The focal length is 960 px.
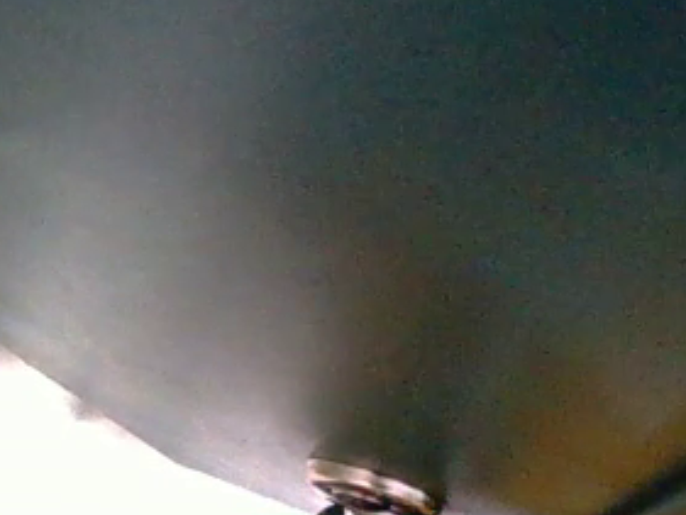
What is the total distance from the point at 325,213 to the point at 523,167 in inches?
0.49

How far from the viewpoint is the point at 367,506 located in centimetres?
8.7

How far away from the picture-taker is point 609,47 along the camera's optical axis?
0.112ft

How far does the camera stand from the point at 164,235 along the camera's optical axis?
58 millimetres

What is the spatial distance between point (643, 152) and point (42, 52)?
1.10 inches

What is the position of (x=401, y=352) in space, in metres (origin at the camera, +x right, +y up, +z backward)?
(0.004, -0.006, -0.062)

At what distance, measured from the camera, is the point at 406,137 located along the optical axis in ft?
0.139

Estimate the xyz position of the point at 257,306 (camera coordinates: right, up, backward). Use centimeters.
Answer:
(-0.6, -0.3, -6.3)

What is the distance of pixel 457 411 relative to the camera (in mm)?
67

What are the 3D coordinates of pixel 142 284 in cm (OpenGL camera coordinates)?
(-1.4, -0.2, -6.6)

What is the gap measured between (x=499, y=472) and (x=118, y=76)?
0.044m

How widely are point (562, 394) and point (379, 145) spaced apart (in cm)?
2.4

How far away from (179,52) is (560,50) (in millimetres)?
17

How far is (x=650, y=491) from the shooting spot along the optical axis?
0.068 meters

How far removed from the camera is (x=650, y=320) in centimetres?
4.9

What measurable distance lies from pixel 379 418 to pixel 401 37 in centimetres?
4.1

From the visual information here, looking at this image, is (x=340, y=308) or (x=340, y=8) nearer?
(x=340, y=8)

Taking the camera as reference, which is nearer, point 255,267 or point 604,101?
point 604,101

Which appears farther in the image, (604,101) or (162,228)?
(162,228)

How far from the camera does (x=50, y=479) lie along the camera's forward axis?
135 mm

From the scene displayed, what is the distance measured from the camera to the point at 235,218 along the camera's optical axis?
0.176 ft
